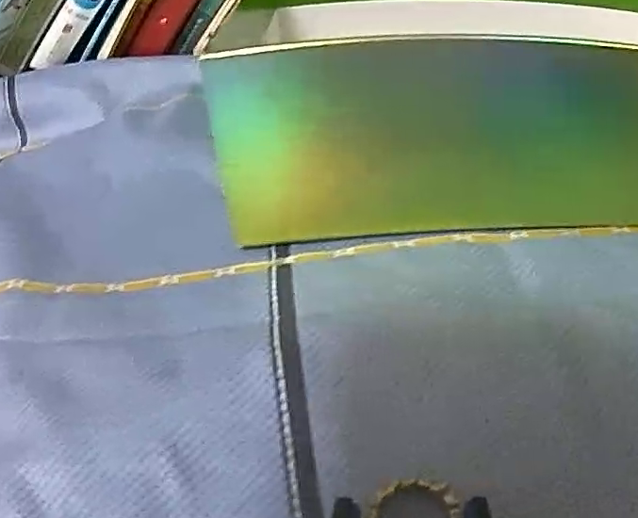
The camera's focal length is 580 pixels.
> How much distance separates the camera from the spot at (x=350, y=100) in centimetres? Return JSON.
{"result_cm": 17.1}
> Check whether the distance from the camera to the green box at (x=539, y=156) is below 30 centimetres. Return JSON.
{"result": true}
> From where this photo was taken, how far away is the spot at (x=624, y=337) in centimetres? Return JSON.
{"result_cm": 15.7}
> Need depth of the spot at (x=277, y=421) from the camera. In centimetres, please. Return JSON.
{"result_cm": 14.8}
> Could you estimate how far the spot at (x=304, y=403) is from the camera in centimetres? Return JSON.
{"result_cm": 15.2}
> Of the spot at (x=79, y=150) and the spot at (x=155, y=341), which has the smaller depth? Return JSON.
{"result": "spot at (x=155, y=341)"}
